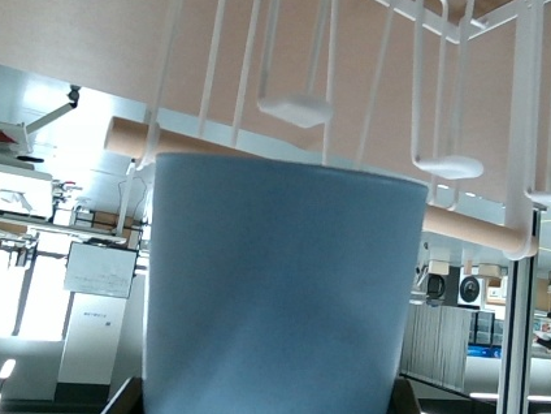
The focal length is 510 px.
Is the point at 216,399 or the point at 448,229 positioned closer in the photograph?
the point at 216,399

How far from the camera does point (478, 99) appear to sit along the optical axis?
19.75 inches

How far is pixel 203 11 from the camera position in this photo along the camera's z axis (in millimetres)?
414

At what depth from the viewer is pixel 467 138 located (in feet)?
2.034

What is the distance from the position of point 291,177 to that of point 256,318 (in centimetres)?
3.1

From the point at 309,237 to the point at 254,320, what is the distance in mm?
22

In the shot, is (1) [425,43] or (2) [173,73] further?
(2) [173,73]

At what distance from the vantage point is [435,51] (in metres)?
0.408

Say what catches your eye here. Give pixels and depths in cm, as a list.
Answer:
- cup [278, 332]: 10.7 cm
- rack [416, 57]: 27.7 cm

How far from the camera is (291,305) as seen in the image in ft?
0.349

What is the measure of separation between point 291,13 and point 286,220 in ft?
1.092

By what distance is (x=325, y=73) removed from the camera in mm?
499

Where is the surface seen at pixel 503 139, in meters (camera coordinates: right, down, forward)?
(0.281, -0.082, 0.604)

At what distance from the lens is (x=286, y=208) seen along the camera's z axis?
0.102 metres

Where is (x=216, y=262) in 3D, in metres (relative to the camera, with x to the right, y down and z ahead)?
(-0.012, 0.012, 0.107)

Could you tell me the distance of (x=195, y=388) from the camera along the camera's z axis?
0.114 m

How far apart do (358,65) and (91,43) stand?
26.5 cm
